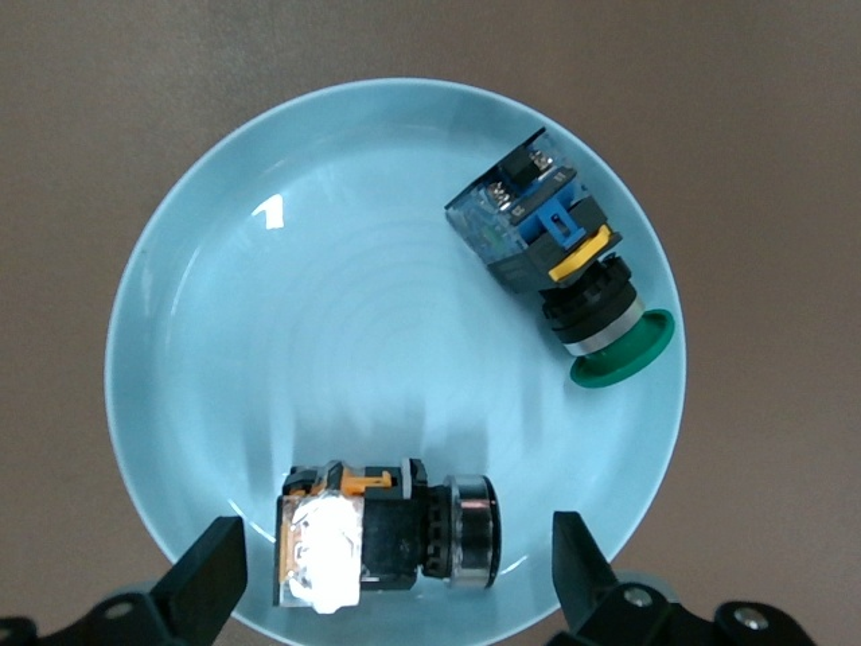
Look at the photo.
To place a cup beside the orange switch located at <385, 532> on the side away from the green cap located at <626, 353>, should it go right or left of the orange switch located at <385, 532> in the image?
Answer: Left.
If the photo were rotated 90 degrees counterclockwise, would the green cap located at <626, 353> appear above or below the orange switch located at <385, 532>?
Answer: Above.
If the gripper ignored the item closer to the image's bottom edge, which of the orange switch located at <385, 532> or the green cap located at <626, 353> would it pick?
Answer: The green cap.
